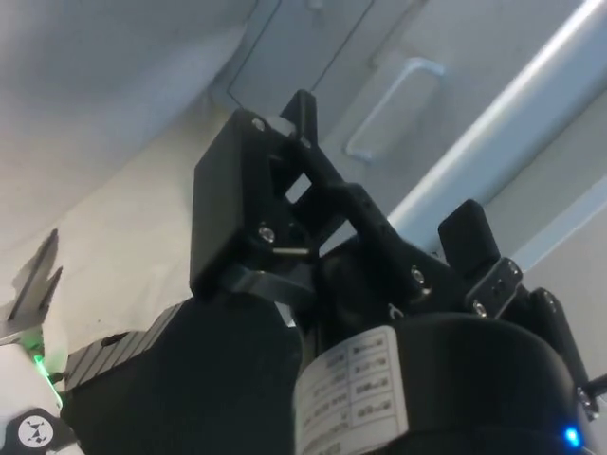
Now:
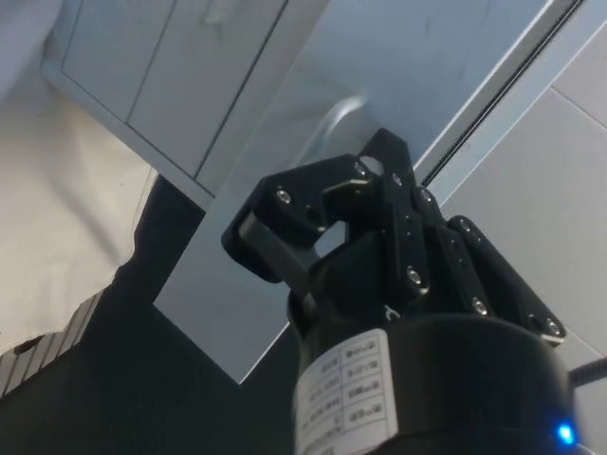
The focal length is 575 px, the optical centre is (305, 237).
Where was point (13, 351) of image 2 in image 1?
[101, 341]
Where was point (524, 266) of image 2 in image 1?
[585, 348]
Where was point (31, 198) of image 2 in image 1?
[166, 199]
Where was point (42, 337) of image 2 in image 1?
[126, 334]
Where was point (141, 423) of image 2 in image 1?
[195, 435]
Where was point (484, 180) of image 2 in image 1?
[554, 256]
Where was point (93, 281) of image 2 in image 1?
[181, 289]
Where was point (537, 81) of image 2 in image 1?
out of view
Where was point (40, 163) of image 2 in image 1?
[183, 170]
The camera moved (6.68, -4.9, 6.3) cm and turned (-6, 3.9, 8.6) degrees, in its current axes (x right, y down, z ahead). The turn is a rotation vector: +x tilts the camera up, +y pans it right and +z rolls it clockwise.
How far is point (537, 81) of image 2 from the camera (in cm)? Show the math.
Match in image 1: out of view, so can't triangulate
Depth by eye ≈ 34.4 cm
